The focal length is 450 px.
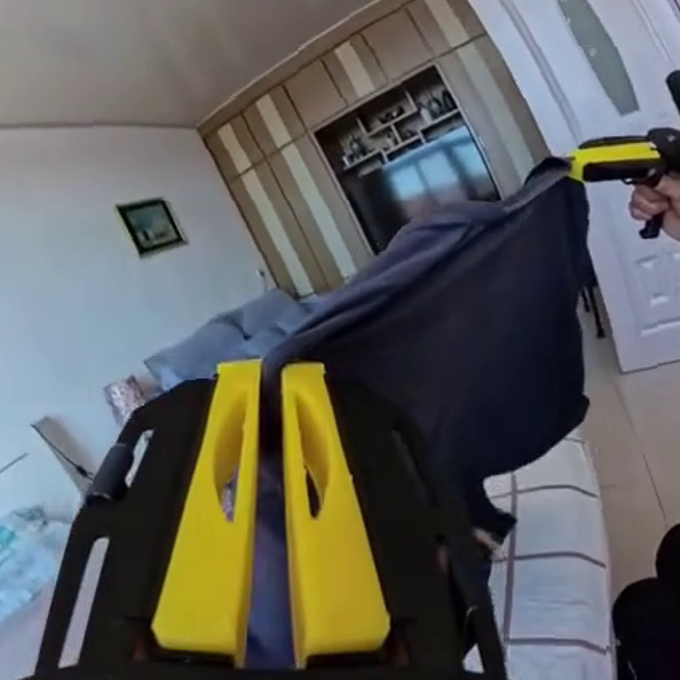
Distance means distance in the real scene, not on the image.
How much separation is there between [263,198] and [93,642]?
14.488 ft

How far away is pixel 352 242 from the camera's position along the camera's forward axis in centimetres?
409.9

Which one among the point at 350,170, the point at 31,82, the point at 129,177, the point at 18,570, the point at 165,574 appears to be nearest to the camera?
the point at 165,574

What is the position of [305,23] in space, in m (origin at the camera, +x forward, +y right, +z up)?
(3.077, -0.164, 2.490)

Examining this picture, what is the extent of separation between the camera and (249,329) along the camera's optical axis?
3340 millimetres

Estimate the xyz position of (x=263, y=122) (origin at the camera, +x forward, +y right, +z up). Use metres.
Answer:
(3.896, -0.640, 2.026)

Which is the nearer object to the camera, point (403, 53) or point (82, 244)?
point (82, 244)

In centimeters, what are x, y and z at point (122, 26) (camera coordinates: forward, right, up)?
(209.3, -118.0, 189.5)

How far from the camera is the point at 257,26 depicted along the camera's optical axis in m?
2.84

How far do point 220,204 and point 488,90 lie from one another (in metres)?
2.54

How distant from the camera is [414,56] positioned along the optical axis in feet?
10.94

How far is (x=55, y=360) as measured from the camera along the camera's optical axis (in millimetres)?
2173

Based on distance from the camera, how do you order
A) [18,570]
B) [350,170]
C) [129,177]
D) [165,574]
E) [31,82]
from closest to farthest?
1. [165,574]
2. [18,570]
3. [31,82]
4. [129,177]
5. [350,170]

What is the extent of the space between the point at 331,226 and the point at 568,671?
12.868 ft

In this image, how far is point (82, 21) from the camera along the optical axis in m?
1.85

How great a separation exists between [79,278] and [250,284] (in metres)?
1.68

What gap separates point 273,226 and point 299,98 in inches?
48.50

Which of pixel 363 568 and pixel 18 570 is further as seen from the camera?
pixel 18 570

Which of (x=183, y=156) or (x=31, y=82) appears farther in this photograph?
(x=183, y=156)

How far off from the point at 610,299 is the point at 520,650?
1.96m

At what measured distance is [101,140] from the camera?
304.0cm

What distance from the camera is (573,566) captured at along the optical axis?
64.2 cm

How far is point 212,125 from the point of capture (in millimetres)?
4049
